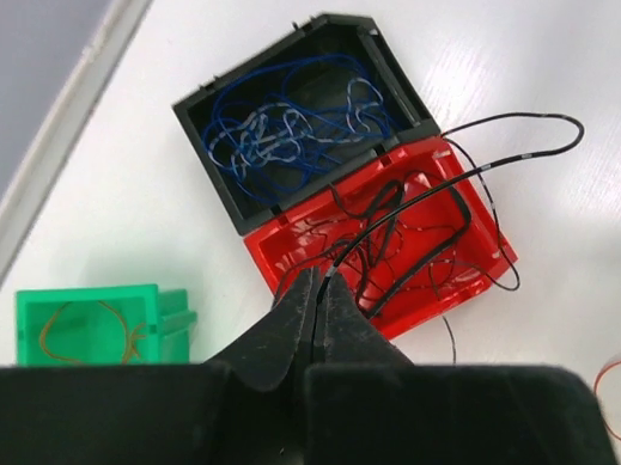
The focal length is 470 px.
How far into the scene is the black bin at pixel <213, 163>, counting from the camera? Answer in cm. 36.4 cm.
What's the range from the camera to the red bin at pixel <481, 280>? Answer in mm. The camera is 331 mm from the red bin at pixel <481, 280>.
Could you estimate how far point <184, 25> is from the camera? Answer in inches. It's about 18.0 in away.
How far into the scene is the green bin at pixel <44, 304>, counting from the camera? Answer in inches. 15.5 in, roughly.
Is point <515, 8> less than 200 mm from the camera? No.
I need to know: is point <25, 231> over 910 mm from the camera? No.
